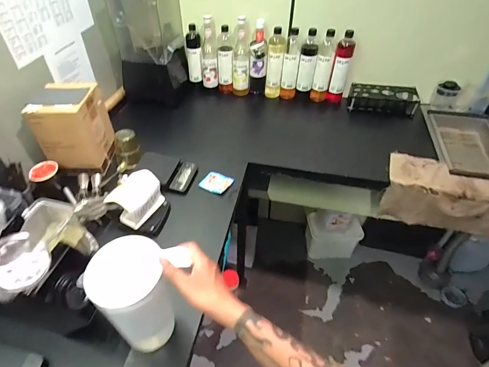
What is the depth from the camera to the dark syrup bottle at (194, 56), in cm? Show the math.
Edges: (192, 22), (194, 82)
Real size across the line of sight ≈ 26.9 cm
Size in pixels = sqrt((194 - 192)^2 + (82 - 22)^2) = 60 px
Focal length ≈ 310 px
Depth = focal length * real size / size in pixels = 310 * 26.9 / 60 = 139.0 cm
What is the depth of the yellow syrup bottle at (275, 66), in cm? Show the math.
Edges: (277, 25), (272, 98)
Real size across the line of sight ≈ 31.5 cm
Size in pixels = sqrt((277 - 272)^2 + (98 - 25)^2) = 73 px
Depth = focal length * real size / size in pixels = 310 * 31.5 / 73 = 133.8 cm
